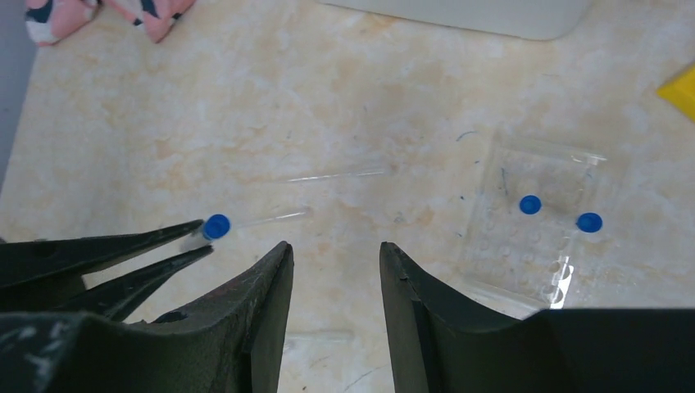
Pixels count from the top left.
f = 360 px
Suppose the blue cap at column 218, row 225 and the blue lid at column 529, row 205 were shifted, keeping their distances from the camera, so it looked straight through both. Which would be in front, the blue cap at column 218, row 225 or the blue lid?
the blue cap

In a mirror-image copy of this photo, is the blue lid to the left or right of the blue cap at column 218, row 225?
left

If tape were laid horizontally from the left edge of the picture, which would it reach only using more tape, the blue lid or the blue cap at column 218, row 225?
the blue lid

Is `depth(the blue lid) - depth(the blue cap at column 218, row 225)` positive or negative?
positive

